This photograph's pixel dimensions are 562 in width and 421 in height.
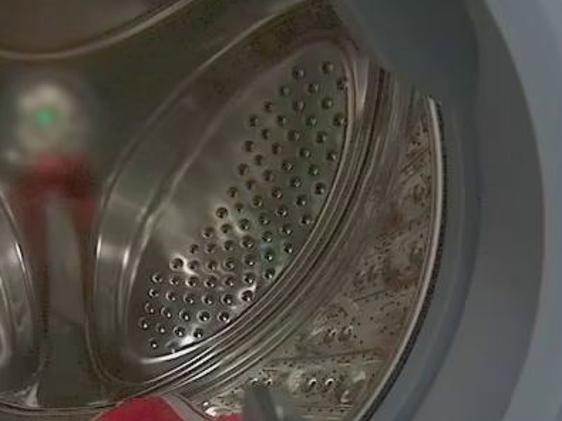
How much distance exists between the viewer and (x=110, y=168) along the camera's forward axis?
0.50 m

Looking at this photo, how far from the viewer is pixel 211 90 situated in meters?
0.49

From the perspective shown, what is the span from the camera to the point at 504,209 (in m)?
0.22

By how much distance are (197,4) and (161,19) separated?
2.4 centimetres

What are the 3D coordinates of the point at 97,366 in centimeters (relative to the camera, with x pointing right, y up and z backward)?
(-13.9, -12.2, -52.4)

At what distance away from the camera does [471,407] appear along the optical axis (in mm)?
236

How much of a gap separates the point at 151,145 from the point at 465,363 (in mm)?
308

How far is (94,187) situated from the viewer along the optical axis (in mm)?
505

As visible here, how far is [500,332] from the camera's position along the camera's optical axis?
0.23m

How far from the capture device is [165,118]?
489mm

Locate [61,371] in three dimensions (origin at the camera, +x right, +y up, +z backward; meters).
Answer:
(-0.168, -0.127, -0.522)

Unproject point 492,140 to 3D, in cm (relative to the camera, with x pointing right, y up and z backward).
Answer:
(5.5, 1.8, -20.9)

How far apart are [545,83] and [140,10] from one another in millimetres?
334

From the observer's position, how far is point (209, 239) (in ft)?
1.67

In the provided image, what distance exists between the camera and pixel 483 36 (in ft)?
0.61
